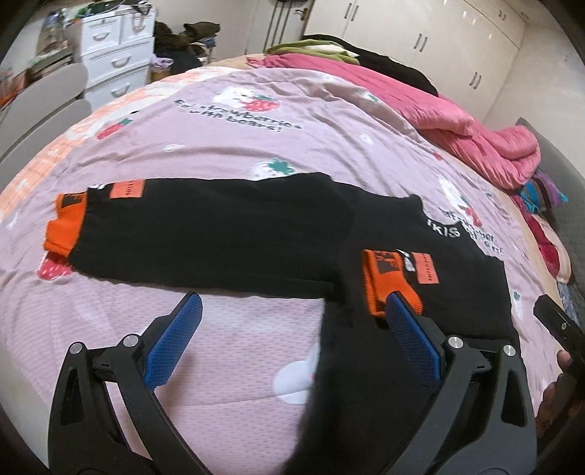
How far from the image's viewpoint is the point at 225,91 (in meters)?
0.447

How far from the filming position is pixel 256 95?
466 mm

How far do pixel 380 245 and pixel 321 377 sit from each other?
16.7 cm

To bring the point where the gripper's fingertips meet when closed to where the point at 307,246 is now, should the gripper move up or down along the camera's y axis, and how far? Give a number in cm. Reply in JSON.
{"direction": "up", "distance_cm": 2.2}

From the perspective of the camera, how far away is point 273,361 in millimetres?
152

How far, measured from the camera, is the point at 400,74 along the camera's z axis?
742mm

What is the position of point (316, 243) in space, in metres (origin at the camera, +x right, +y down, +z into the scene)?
(0.024, 0.011, 0.223)

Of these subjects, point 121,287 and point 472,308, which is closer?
point 121,287

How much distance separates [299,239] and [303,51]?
1045 mm

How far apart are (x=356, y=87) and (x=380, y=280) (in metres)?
0.569

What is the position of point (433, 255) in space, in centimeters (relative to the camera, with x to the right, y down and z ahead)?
(20.6, 3.3, 28.2)

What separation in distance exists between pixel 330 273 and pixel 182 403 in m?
0.169

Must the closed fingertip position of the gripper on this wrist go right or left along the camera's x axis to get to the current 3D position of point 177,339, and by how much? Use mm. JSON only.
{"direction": "left", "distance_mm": 49}

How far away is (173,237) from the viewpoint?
0.190 m

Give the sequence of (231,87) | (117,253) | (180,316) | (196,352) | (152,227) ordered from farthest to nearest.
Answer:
(231,87) → (152,227) → (117,253) → (196,352) → (180,316)

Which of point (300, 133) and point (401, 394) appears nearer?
point (401, 394)

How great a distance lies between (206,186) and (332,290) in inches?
6.87

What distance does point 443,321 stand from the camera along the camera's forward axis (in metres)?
0.206

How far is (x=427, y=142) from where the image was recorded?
67.5 cm

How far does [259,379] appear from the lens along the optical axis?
0.140 m

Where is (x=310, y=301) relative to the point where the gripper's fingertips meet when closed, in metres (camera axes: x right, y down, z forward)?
(0.016, 0.027, 0.065)

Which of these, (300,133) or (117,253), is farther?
(300,133)

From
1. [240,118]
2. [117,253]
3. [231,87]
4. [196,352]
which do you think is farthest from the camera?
[231,87]

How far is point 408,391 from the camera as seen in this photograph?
0.147 m

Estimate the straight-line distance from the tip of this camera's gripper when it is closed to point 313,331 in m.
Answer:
0.070

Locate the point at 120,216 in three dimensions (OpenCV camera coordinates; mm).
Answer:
(-178, -17, 184)

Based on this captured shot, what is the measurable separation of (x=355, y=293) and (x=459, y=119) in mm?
995
